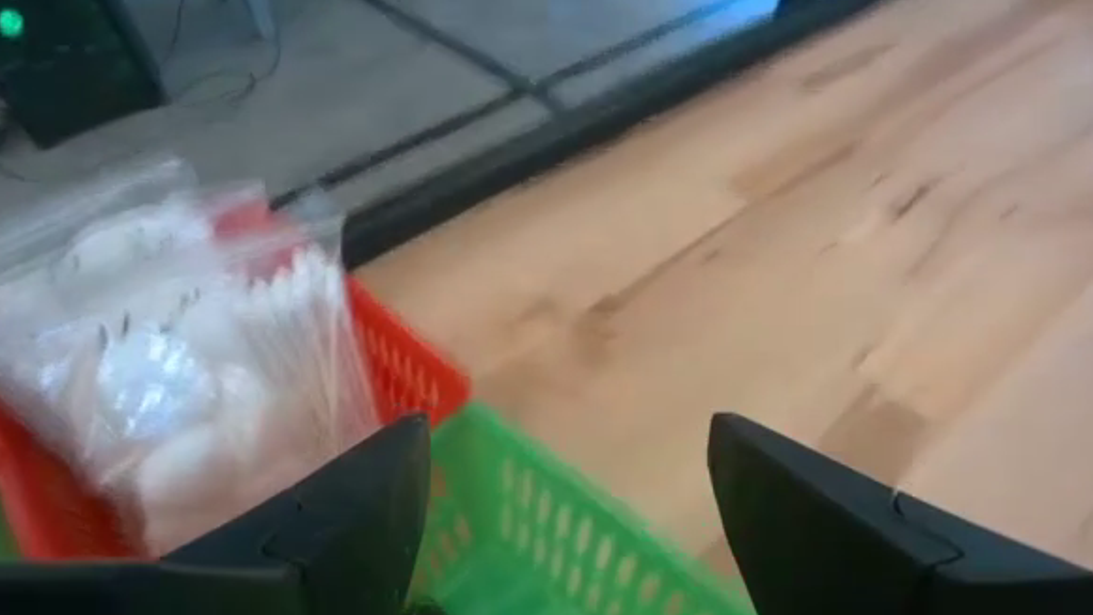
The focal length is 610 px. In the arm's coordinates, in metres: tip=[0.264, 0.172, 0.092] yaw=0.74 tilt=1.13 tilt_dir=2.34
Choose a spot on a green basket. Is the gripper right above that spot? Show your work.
Green basket: pixel (555, 580)
Going straight down, the gripper lands at: (586, 610)
Offset right in the picture ≈ -0.009 m
Offset up in the picture ≈ 0.011 m
Picture right, in the arm's axes = (cos(yaw), sin(yaw)) = (cos(0.74), sin(0.74)) = (0.738, 0.674)
Picture up, in the arm's axes = (-sin(yaw), cos(yaw)) = (-0.674, 0.738)
Move = offset right * picture right + offset up * picture up = -0.009 * (0.738, 0.674) + 0.011 * (-0.674, 0.738) = (-0.014, 0.002) m
Goal = tip + move = (0.264, 0.172) + (-0.014, 0.002) = (0.250, 0.174) m
Distance to move = sqrt((-0.014)^2 + 0.002^2) = 0.014 m
Lined up (within 0.02 m)? 0.014 < 0.02, so yes
